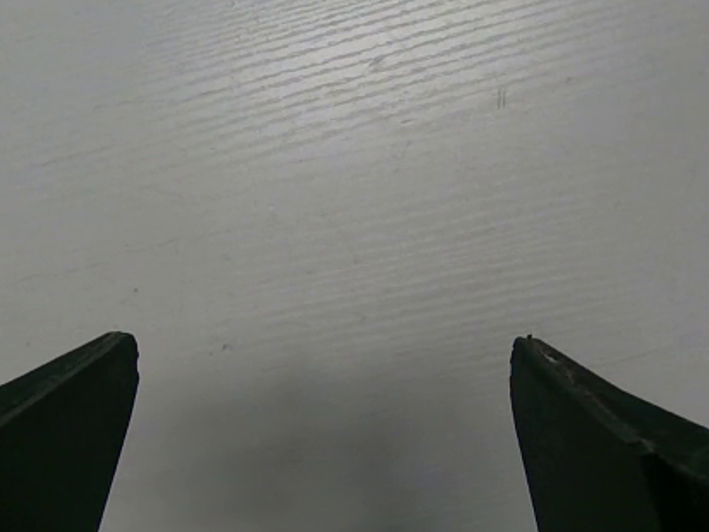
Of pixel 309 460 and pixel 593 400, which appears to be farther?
pixel 309 460

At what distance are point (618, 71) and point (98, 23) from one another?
0.198m

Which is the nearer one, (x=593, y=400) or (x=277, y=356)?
(x=593, y=400)

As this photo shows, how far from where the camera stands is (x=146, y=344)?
0.879ft

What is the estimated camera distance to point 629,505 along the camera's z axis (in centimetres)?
8.6

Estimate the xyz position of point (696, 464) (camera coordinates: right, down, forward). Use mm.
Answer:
(40, 23, 78)

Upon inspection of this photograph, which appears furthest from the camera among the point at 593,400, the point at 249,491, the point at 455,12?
the point at 249,491

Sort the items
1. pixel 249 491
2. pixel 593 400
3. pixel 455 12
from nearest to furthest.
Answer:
1. pixel 593 400
2. pixel 455 12
3. pixel 249 491

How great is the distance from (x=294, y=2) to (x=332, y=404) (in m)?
0.155

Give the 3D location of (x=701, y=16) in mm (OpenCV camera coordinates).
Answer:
(129, -93, 251)

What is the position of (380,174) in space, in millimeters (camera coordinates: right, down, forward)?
(10, -35, 259)

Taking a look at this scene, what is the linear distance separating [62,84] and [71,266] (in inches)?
2.78

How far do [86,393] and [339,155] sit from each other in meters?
0.158

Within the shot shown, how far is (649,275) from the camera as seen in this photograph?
0.260 m

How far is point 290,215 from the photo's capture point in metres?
0.261

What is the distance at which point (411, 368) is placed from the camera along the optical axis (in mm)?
266

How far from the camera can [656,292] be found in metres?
0.261

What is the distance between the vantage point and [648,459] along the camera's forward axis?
82 mm

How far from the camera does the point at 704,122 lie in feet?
0.835

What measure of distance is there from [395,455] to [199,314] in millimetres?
96

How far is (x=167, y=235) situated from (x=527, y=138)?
14.4 cm

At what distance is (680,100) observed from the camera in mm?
254

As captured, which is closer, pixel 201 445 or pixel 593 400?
pixel 593 400
